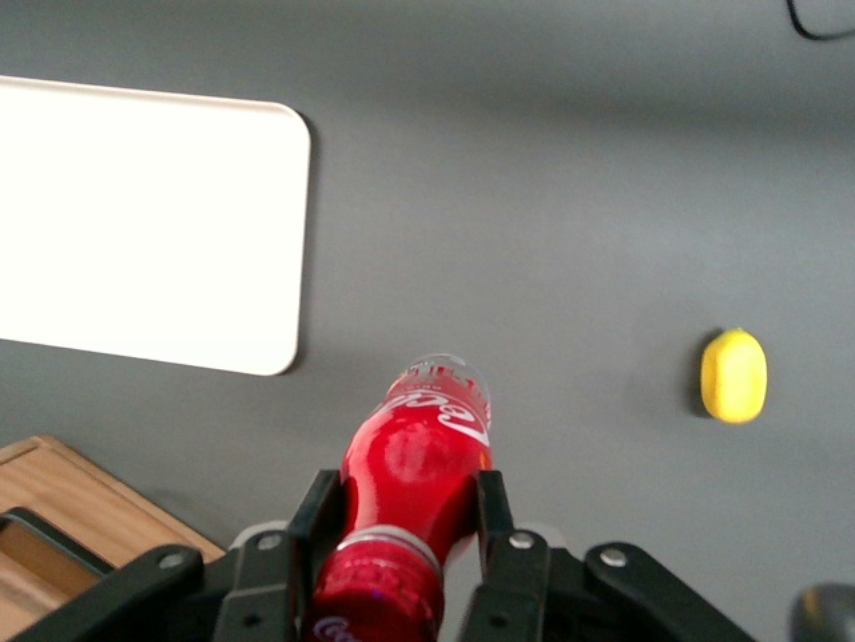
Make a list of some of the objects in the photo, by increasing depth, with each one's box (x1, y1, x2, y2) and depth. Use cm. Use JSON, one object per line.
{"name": "yellow lemon", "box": [700, 328, 767, 424], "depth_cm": 46.6}
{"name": "white tray", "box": [0, 76, 310, 374], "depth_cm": 51.4}

